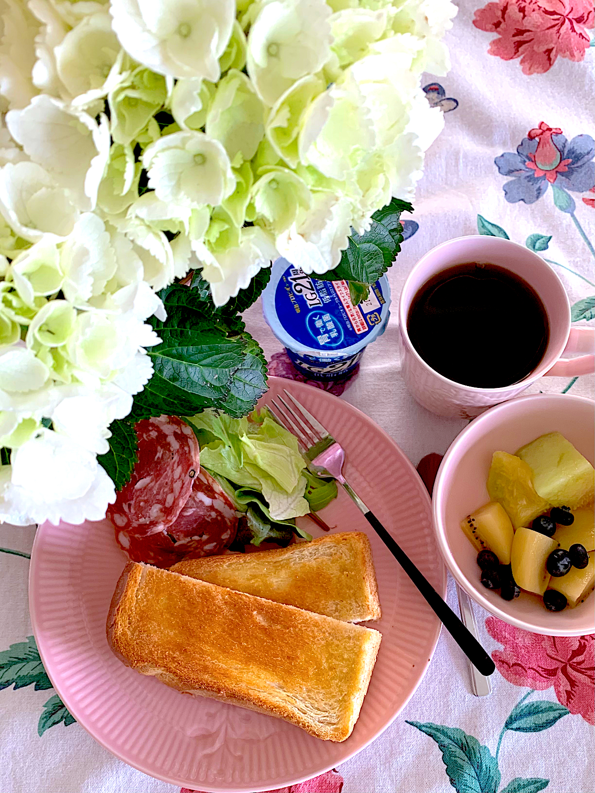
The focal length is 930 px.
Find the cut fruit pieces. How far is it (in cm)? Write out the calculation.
Position in the image: (515, 488)
Edges: (495, 451), (531, 520)
Apparent span = √((531 − 495)² + (520 − 451)²) = 78 px
Physical span ≈ 4.3 cm
Depth = focal length × physical span ÷ apparent span = 930 × 4.3 ÷ 78 = 51.3 cm
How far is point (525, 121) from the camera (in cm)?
59.3
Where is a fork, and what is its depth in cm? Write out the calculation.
Position in the image: (332, 467)
Edges: (277, 396), (489, 674)
Apparent span = √((489 − 277)² + (674 − 396)²) = 350 px
Physical span ≈ 20.1 cm
Depth = focal length × physical span ÷ apparent span = 930 × 20.1 ÷ 350 = 53.4 cm
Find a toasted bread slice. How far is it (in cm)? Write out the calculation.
Position in the image: (242, 648)
Edges: (111, 605), (365, 691)
Apparent span = √((365 − 111)² + (691 − 605)²) = 268 px
Physical span ≈ 14.5 cm
Depth = focal length × physical span ÷ apparent span = 930 × 14.5 ÷ 268 = 50.3 cm
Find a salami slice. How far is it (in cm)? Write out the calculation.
Position in the image: (187, 527)
Edges: (130, 557), (231, 504)
Apparent span = √((231 − 130)² + (557 − 504)²) = 114 px
Physical span ≈ 6.6 cm
Depth = focal length × physical span ÷ apparent span = 930 × 6.6 ÷ 114 = 53.8 cm
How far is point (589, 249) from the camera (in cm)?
58.1
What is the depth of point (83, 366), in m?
0.333
